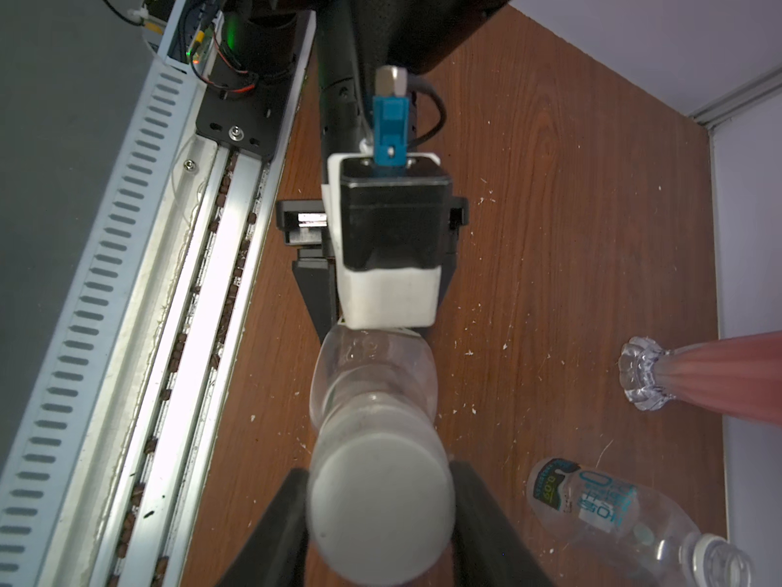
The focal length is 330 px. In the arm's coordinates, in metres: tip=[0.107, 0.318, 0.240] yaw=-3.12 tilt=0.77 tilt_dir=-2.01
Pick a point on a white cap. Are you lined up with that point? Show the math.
White cap: at (381, 508)
Spot straight below the gripper: (367, 483)
Error right in the image ≈ -0.002 m
Error up in the image ≈ -0.001 m
Image right, in the arm's axes = (cos(yaw), sin(yaw)) = (cos(-3.12), sin(-3.12)) = (-1.000, -0.022)
Image up, in the arm's axes = (-sin(yaw), cos(yaw)) = (0.022, -1.000)
Move = error right × image right + error up × image up = -0.002 × (-1.000, -0.022) + (-0.001) × (0.022, -1.000) = (0.002, 0.001) m
New position = tip + move = (0.107, 0.318) + (0.002, 0.001) = (0.109, 0.319) m
Length of the move = √(0.002² + 0.001²) = 0.002 m
Lined up (within 0.02 m)? 0.002 < 0.02, so yes
